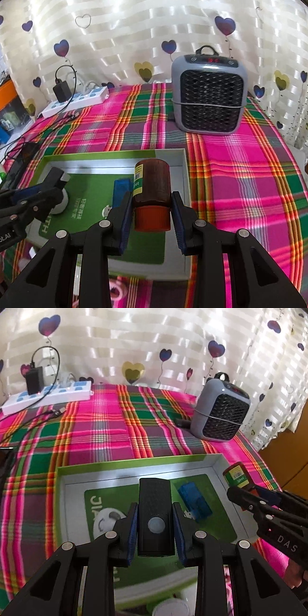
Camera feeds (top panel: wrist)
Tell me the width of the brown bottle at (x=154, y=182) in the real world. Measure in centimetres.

My estimate is 2.9 cm.

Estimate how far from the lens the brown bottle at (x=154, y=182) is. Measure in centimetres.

About 10.6 cm from the camera.

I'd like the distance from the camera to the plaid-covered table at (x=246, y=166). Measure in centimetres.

It's about 18.7 cm away.

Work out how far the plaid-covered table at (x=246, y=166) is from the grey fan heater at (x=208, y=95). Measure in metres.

0.119 m

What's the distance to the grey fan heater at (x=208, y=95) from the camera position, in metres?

Close to 0.178 m.

